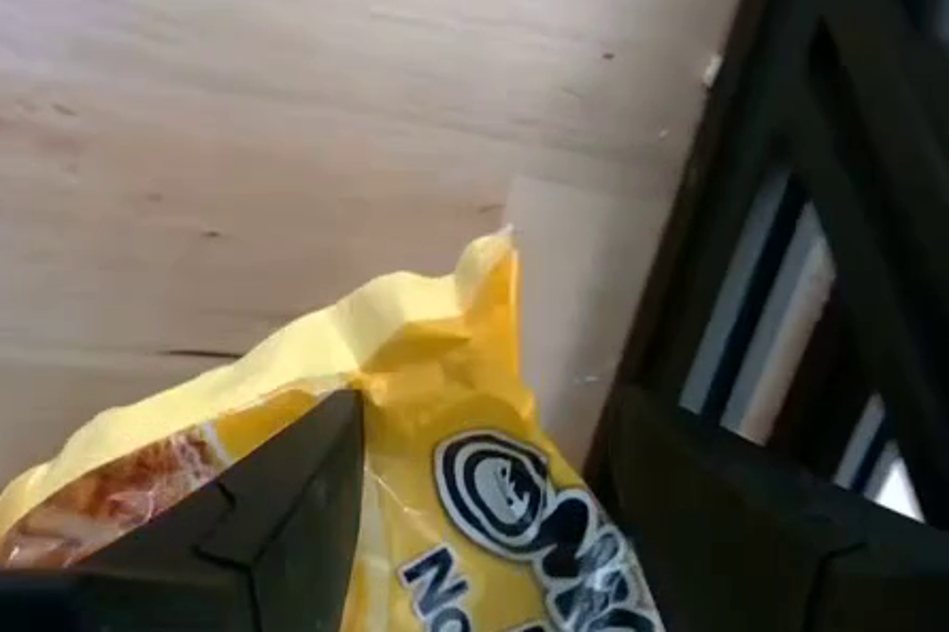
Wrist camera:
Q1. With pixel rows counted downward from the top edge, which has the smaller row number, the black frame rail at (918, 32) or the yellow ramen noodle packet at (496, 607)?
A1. The black frame rail.

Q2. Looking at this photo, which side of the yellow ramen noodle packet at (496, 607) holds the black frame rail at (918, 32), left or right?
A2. Right.

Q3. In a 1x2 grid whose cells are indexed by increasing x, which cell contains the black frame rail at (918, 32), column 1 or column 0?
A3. Column 1.

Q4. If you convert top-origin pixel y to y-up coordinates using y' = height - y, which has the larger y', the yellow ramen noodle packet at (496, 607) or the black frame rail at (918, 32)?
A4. The black frame rail.

